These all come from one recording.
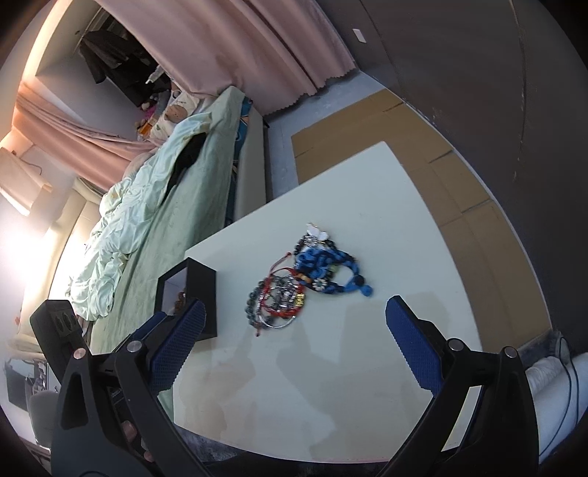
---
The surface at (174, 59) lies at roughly 963 mm from the camera.
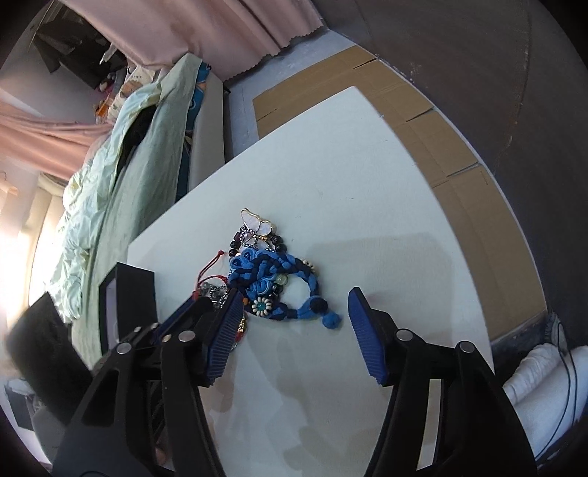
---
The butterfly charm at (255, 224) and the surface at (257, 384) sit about 131 mm from each other.
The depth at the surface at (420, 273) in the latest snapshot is 118 mm.
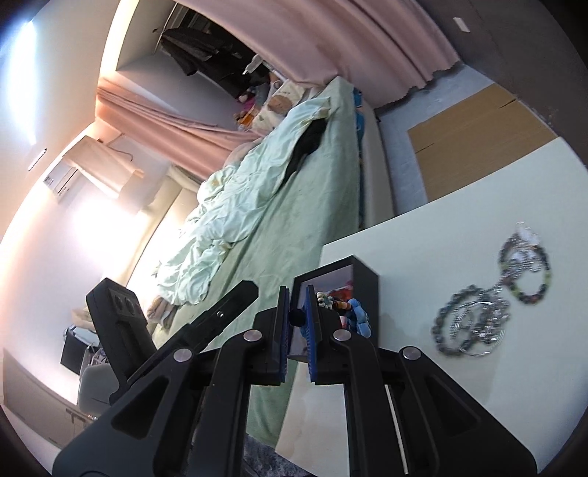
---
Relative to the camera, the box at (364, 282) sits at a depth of 246 mm.
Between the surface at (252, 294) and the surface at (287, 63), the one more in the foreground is the surface at (252, 294).
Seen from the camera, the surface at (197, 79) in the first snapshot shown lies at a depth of 1125 mm.
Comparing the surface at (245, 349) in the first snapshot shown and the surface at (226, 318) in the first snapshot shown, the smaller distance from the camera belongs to the surface at (245, 349) in the first snapshot shown.
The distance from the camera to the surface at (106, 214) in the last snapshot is 1707 mm.
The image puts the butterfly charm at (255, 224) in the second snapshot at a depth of 179 mm.
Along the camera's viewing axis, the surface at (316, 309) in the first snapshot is 235 mm out.
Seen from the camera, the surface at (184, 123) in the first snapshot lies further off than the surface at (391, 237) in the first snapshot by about 547 mm.
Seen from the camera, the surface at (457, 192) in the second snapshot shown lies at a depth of 491 mm.
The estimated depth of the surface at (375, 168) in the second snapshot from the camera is 151 mm.
